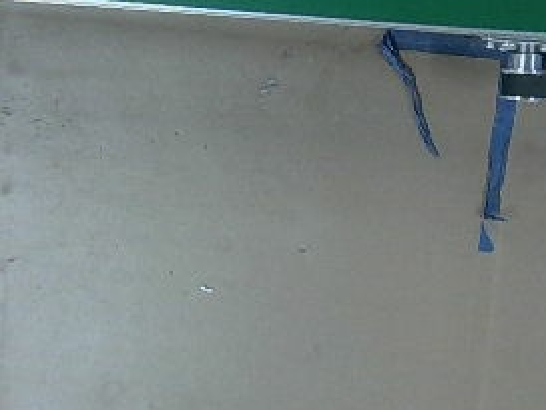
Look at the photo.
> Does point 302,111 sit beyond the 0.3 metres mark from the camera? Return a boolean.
True
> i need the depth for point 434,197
Around 0.463 metres
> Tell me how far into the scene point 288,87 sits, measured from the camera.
Around 0.466 metres
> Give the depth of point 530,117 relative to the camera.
Around 0.453 metres
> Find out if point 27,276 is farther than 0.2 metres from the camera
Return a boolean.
True
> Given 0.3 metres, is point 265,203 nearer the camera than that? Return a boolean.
False
